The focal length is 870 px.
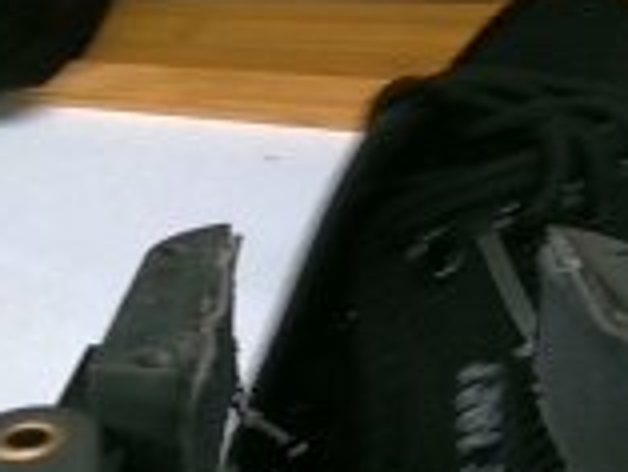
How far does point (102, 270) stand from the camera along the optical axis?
305mm

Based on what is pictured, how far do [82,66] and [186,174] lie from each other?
0.090m

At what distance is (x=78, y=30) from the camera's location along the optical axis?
1.285 feet

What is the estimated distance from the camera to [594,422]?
87 mm

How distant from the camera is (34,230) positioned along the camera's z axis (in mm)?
327

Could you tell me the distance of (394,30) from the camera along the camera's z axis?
359 millimetres

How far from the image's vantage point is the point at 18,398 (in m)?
0.273

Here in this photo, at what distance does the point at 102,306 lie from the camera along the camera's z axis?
0.292 m

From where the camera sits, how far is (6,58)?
14.19 inches

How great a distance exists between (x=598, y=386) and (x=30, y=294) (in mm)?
253

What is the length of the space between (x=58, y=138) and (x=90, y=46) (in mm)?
59

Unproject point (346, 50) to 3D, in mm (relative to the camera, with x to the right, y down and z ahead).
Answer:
(13, -76, 358)

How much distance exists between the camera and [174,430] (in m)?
0.074

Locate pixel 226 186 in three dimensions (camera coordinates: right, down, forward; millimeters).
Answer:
(-33, -18, 322)

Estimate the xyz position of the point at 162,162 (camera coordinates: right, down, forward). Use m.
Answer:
(-0.059, -0.029, 0.340)
